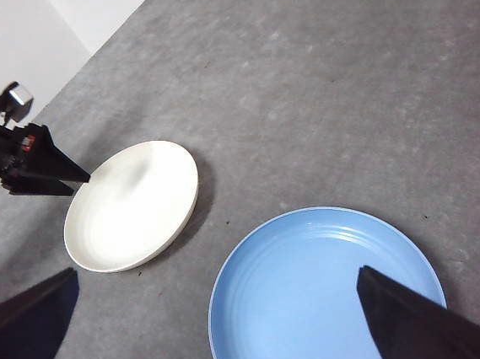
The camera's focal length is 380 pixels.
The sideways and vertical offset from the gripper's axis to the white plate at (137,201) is 11.1cm to the left and 13.5cm down.
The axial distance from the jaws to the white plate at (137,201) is 37.5cm.
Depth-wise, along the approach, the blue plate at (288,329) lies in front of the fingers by 17.0cm.
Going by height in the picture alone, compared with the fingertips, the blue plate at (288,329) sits lower.
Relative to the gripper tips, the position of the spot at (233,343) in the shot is lower.
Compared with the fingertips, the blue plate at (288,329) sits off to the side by 6.4cm to the right.
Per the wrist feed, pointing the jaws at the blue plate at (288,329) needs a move down.
